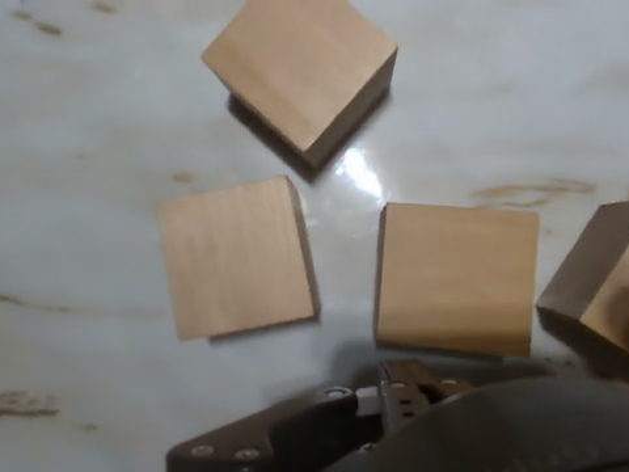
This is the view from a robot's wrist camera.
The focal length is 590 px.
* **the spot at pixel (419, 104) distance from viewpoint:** 30.2 centimetres
